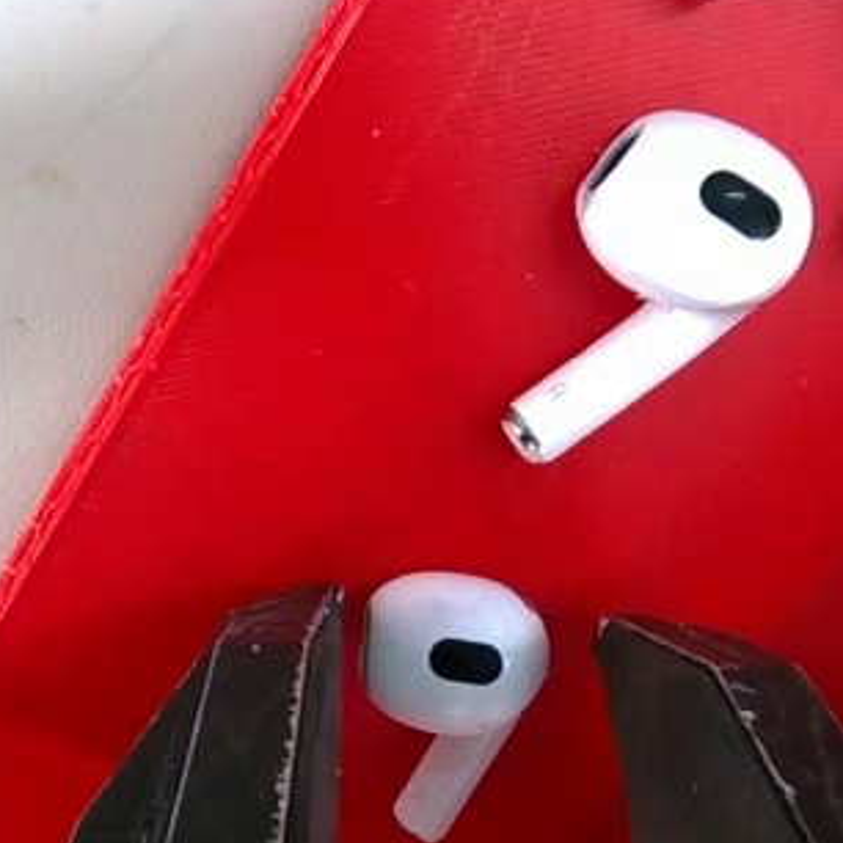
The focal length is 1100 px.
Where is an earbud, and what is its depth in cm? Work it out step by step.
Position in the image: (455, 654)
Opposite edges: (365, 649), (506, 740)
Apparent size = sqrt((506 - 365)**2 + (740 - 649)**2) = 168 px
Physical size ~ 1.6 cm
Depth = focal length * physical size / apparent size = 1100 * 1.6 / 168 = 10.5 cm
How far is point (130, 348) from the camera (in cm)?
9.4
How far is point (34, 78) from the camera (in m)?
0.09
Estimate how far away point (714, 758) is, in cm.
8.3
